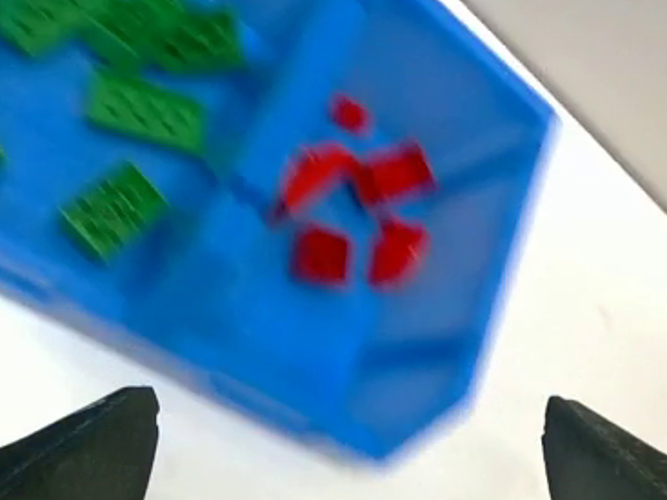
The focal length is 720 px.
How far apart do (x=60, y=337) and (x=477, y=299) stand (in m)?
0.220

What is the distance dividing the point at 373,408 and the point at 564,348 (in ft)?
0.742

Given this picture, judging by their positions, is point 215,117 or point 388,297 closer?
point 215,117

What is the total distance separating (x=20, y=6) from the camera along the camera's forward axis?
0.385 metres

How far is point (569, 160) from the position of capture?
0.621 m

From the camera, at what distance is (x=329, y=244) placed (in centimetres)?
44.2

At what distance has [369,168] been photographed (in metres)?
0.475

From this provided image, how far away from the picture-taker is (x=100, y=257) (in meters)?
0.369

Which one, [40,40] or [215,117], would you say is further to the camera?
[215,117]

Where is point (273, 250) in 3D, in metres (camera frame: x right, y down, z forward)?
(-0.036, 0.001, 0.445)

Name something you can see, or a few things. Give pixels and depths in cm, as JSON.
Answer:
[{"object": "blue bin", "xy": [420, 404], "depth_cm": 37.4}]

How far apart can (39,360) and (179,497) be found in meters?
0.103

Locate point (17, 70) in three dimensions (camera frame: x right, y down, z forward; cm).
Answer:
(-16.3, -9.2, 38.8)

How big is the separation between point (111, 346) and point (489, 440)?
10.81 inches

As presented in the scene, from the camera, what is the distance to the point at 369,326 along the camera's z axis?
46.6 centimetres

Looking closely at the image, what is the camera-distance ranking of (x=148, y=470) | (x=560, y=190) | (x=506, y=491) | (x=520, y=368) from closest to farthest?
1. (x=148, y=470)
2. (x=506, y=491)
3. (x=520, y=368)
4. (x=560, y=190)

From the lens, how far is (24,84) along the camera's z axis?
0.388 metres

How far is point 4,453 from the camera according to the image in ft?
0.342
